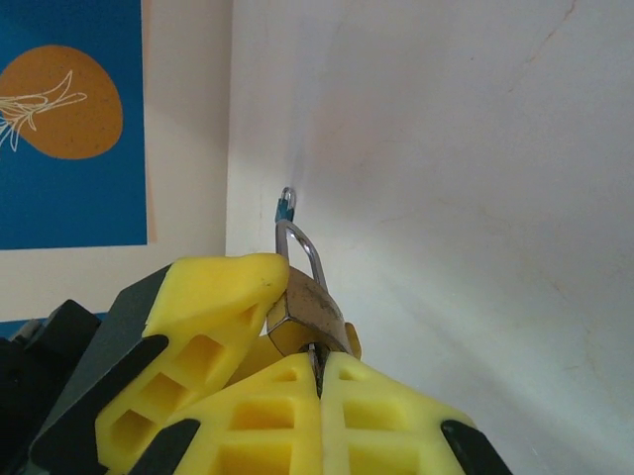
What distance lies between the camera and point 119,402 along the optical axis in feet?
0.300

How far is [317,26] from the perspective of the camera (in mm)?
316

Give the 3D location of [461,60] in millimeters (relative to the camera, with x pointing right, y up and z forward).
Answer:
(67, 81, 178)

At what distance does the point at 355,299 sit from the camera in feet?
0.898

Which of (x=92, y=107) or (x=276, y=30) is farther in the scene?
(x=92, y=107)

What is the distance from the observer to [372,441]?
0.191 ft

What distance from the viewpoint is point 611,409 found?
0.124 meters

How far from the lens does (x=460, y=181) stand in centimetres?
18.1

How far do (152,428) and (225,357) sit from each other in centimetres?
2.7

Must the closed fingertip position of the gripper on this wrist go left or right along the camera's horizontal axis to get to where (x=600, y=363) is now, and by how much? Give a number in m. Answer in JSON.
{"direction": "right", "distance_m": 0.093}

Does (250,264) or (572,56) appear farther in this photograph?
(572,56)

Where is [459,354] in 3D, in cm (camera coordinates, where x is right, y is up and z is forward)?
(6.8, -5.6, 18.4)

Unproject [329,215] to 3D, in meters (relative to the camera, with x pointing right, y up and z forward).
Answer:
(0.011, 0.018, 0.306)

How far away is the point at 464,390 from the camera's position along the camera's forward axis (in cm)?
18.2

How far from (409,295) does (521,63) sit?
12.4 cm

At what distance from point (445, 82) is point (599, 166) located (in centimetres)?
8.6

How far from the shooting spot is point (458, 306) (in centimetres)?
18.4

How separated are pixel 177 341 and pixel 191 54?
628 mm

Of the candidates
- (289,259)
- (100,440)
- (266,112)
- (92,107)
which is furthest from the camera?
(92,107)

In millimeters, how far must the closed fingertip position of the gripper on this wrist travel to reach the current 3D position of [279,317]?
17

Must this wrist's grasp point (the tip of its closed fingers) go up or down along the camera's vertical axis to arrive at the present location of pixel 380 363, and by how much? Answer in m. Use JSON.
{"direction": "down", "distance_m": 0.046}

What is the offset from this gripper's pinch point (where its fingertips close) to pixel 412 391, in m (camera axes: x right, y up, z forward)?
(0.017, 0.005, -0.021)

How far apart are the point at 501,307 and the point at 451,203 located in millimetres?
54

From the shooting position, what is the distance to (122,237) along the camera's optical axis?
65.3 centimetres

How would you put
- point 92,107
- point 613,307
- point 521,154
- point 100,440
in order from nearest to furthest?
1. point 100,440
2. point 613,307
3. point 521,154
4. point 92,107

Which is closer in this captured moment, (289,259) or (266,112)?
(289,259)

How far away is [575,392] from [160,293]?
14.1 centimetres
